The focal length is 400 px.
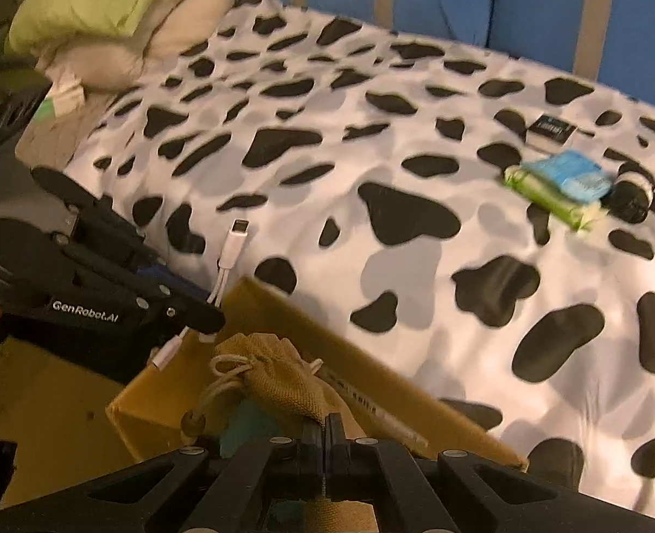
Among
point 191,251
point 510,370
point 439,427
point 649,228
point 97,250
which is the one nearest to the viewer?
point 97,250

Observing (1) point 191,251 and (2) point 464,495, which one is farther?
(1) point 191,251

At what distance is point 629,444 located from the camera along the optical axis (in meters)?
0.21

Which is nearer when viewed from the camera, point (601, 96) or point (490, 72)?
point (601, 96)

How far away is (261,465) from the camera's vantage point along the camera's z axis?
0.08m

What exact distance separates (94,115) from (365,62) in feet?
1.92

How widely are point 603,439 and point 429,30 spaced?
72.0 centimetres

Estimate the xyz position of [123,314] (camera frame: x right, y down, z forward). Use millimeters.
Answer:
(-92, 19, 167)

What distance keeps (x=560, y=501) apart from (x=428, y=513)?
0.03 m

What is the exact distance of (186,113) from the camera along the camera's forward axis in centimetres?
61.1

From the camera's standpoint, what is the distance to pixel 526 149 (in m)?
0.44

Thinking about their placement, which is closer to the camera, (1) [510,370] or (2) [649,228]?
(1) [510,370]

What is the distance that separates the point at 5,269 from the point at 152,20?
0.85 m

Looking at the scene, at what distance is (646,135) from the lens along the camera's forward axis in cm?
42.2

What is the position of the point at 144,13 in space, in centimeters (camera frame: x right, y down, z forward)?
(-36.7, -53.9, 66.3)

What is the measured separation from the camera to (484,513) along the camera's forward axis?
5.9 centimetres

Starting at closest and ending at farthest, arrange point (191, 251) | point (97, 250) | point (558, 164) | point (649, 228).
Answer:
1. point (97, 250)
2. point (649, 228)
3. point (558, 164)
4. point (191, 251)

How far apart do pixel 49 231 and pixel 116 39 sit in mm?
773

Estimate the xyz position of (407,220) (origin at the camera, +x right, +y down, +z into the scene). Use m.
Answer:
(0.074, -0.044, 0.374)

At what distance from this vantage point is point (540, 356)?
0.887 feet

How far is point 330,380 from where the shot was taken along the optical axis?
13.01 inches

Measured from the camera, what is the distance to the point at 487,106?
0.52 metres

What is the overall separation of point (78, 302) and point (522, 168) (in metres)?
0.39
